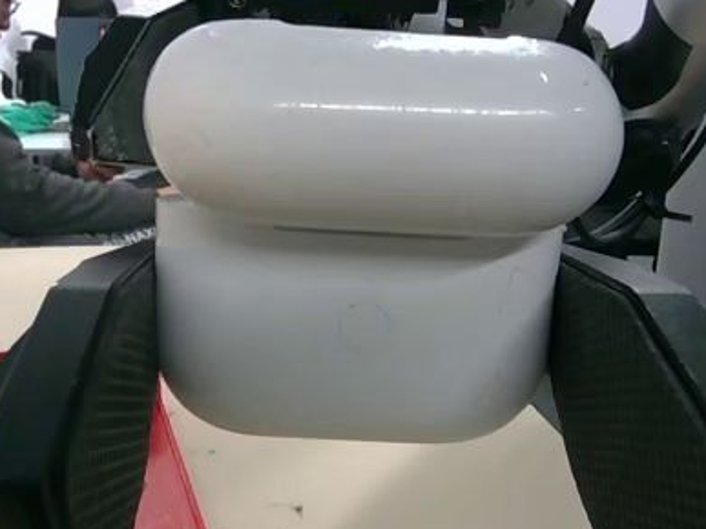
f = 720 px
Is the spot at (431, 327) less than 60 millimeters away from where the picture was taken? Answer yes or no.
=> no
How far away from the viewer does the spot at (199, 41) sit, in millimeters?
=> It's about 79 millimeters away.
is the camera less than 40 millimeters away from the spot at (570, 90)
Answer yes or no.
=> no
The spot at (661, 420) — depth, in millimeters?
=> I'd say 68 millimeters.
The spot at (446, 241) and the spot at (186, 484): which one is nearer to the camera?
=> That's the spot at (446, 241).
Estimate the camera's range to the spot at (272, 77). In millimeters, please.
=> The spot at (272, 77) sits about 75 millimeters away.
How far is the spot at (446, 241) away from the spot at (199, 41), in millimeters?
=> Straight line: 37 millimeters.
